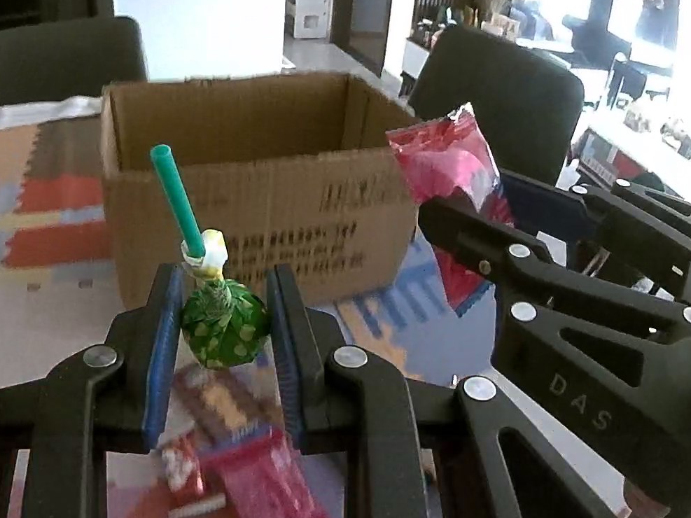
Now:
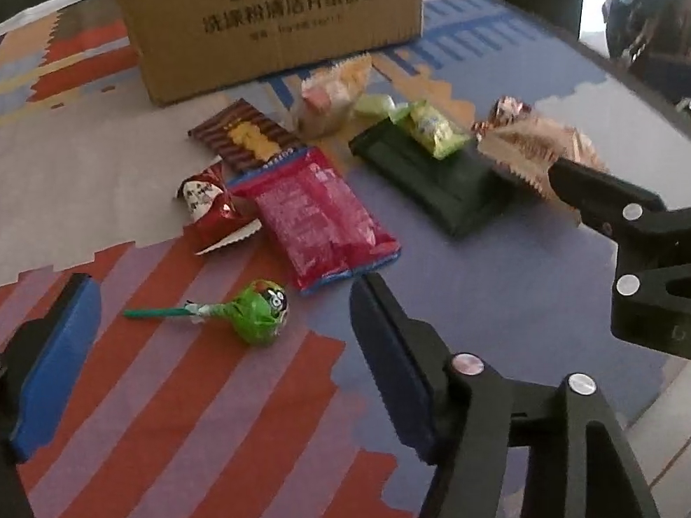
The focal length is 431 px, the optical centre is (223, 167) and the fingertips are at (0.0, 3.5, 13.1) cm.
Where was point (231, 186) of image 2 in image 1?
[203, 457]
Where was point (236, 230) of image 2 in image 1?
[204, 499]
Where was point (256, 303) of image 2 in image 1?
out of view
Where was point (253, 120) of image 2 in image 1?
[226, 384]
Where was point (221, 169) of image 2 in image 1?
[195, 435]
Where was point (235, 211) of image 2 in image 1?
[206, 485]
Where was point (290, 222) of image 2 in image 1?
[249, 501]
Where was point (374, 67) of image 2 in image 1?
[342, 322]
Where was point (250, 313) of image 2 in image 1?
out of view
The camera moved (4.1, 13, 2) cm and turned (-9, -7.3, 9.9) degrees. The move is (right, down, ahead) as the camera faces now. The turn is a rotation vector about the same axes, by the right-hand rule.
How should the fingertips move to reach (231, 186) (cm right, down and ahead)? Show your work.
In image 1: (203, 457)
Lens distortion: too large to triangulate
Depth ≈ 22.3 cm
Right of the camera = (x - centre x) * depth / focal length = (231 - 223) * 22.3 / 431 = 0.4 cm
Down from the camera = (y - centre y) * depth / focal length = (186 - 167) * 22.3 / 431 = 1.0 cm
From the fingertips = (right, down, depth) - fingertips = (0.4, 1.0, 22.3) - (0.0, 3.5, 13.1) = (0.4, -2.5, 9.2) cm
Between the fingers? no
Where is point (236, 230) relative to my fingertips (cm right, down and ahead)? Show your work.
In image 1: (204, 499)
Lens distortion: too large to triangulate
Depth ≈ 20.5 cm
Right of the camera = (x - centre x) * depth / focal length = (236 - 223) * 20.5 / 431 = 0.6 cm
Down from the camera = (y - centre y) * depth / focal length = (230 - 167) * 20.5 / 431 = 3.0 cm
From the fingertips = (right, down, depth) - fingertips = (0.6, 3.0, 20.5) - (0.0, 3.5, 13.1) = (0.6, -0.5, 7.4) cm
Between the fingers? no
